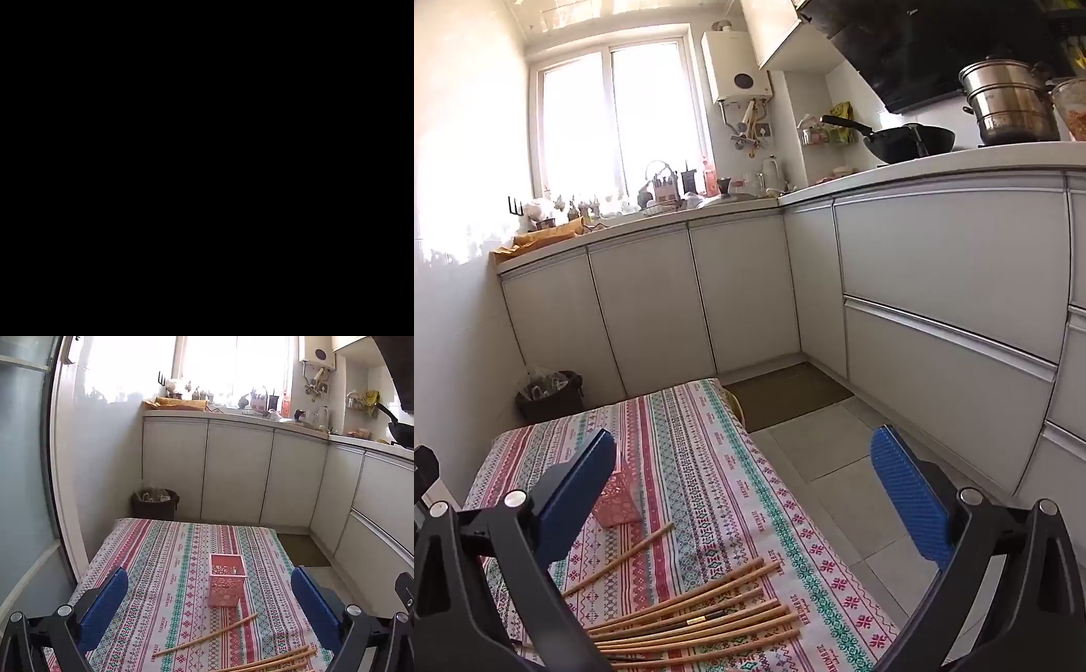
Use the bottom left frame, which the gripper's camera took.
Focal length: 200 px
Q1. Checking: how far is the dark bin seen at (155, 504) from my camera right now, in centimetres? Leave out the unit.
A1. 100.2

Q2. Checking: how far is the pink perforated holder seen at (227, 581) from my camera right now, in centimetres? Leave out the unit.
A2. 37.0

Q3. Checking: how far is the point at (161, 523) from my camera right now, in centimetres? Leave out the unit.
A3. 72.6

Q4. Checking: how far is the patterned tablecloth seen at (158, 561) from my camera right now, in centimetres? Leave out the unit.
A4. 52.9

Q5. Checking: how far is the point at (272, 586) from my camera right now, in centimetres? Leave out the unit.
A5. 46.7

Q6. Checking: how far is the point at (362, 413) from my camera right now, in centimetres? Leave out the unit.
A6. 116.5

